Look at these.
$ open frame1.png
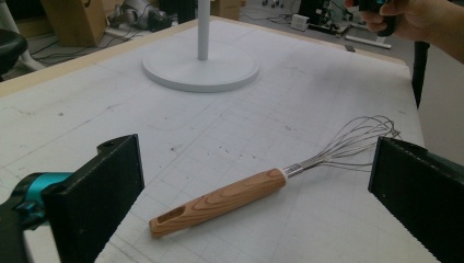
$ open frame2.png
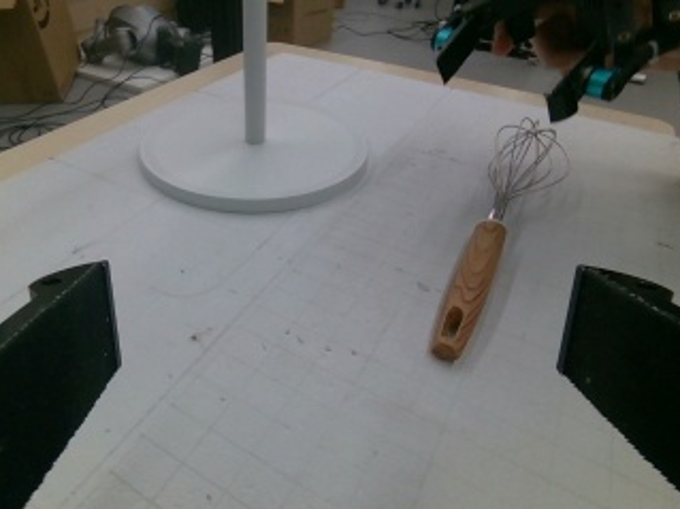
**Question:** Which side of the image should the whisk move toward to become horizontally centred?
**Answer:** left

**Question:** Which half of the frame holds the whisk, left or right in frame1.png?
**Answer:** right

